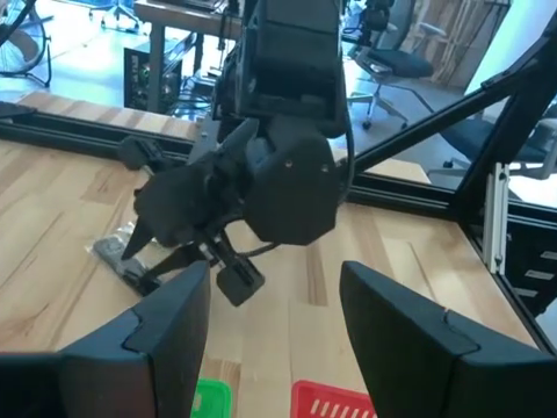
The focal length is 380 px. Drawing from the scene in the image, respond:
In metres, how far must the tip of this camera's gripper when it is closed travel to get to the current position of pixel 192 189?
0.190

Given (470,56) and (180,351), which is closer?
(180,351)

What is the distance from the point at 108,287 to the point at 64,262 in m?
0.058

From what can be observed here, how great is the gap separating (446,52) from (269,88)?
5.342 meters

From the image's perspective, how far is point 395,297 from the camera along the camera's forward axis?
8.2 centimetres

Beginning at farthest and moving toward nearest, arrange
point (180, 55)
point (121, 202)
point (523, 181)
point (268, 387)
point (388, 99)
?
point (388, 99), point (523, 181), point (180, 55), point (121, 202), point (268, 387)

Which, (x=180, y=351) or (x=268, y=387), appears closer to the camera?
(x=180, y=351)

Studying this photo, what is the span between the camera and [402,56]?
10.684 ft

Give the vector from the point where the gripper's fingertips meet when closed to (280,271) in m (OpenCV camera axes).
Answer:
(0.000, 0.050, 0.319)

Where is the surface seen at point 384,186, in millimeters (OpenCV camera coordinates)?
(168, -36, 616)

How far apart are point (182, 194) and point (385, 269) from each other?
29.3 cm

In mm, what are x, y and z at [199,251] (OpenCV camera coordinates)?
(-73, 39, 337)

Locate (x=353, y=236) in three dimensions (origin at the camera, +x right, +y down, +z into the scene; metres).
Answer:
(0.099, 0.037, 0.516)

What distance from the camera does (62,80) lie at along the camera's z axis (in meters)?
2.803

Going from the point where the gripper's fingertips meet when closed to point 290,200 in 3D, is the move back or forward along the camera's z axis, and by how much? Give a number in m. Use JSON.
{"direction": "forward", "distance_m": 0.135}

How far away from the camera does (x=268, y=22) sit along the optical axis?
0.266m

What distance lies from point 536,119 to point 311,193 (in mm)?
422

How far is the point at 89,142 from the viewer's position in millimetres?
539

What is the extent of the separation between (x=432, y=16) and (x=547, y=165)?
3128 millimetres

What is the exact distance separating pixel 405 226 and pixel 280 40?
14.94 inches

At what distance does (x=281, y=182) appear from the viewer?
238 millimetres

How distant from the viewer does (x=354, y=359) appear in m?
0.355

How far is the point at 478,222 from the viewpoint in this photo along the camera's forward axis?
1.909 feet

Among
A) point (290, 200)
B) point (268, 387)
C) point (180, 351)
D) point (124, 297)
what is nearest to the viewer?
point (180, 351)

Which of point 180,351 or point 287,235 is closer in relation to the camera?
point 180,351

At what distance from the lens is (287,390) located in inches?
12.35

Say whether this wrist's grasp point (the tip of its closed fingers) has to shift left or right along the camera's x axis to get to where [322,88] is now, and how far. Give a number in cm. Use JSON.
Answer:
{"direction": "right", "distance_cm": 3.0}
